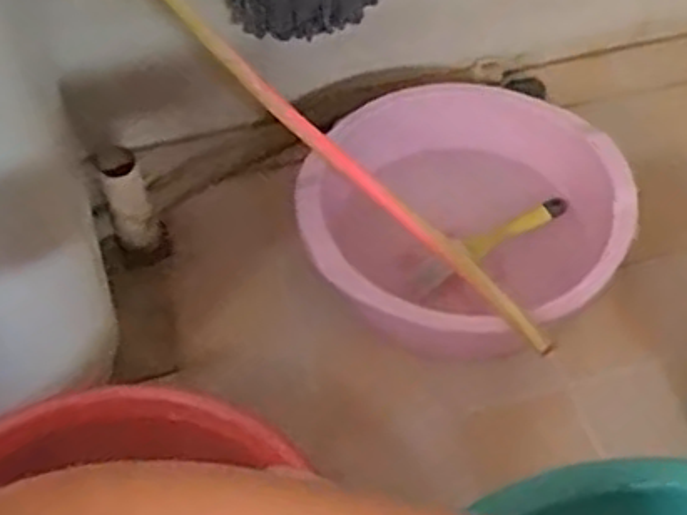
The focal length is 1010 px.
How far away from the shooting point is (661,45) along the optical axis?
1602 millimetres

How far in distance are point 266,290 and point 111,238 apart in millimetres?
222

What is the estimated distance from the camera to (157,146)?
1.44 meters

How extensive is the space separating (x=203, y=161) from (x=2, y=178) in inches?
24.61

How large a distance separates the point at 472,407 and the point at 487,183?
290 mm

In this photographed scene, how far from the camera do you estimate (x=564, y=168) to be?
1.29m

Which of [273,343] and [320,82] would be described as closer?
[273,343]

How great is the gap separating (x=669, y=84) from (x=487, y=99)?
1.541ft

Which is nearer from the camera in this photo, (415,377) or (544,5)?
(415,377)

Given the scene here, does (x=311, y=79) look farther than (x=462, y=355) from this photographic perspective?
Yes

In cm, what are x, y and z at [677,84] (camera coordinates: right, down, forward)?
(53.0, -27.4, 159.2)

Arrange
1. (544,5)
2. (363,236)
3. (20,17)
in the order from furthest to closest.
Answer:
(544,5) > (363,236) > (20,17)

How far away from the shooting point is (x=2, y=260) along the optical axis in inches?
34.10

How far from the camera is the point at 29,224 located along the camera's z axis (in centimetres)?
87.6

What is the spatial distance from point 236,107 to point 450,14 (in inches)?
13.30

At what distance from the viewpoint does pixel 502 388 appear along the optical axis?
49.19 inches

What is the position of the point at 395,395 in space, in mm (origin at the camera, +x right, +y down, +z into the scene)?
(64, 170, 1252)

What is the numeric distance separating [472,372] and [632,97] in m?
0.59

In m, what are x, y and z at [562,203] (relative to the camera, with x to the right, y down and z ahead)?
(0.283, -0.070, 1.304)

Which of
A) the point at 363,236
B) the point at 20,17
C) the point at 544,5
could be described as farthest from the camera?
the point at 544,5

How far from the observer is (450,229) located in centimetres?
133.5

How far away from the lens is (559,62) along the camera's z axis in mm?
1589

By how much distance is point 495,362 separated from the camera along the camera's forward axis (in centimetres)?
124.9
